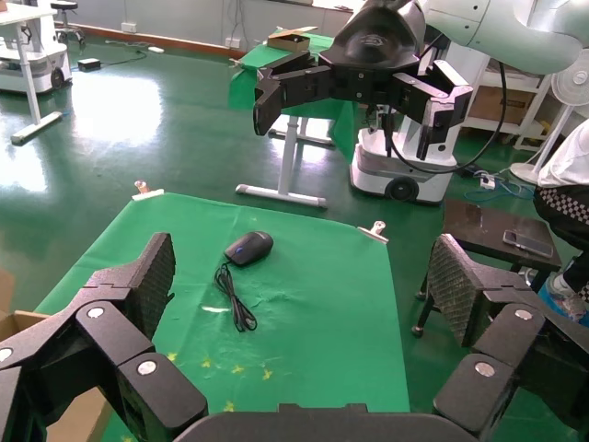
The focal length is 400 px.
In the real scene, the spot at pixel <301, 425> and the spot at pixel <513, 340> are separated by 5.8 centimeters, point to point.
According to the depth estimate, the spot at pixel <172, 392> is 7.8 centimeters from the camera.
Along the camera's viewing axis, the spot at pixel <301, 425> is 7.0 centimeters out.
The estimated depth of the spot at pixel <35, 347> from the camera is 9.1 centimeters.
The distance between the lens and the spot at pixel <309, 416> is 7.2 centimeters.
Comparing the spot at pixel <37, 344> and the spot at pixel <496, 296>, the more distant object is the spot at pixel <496, 296>.
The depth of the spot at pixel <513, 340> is 9.6 centimeters.
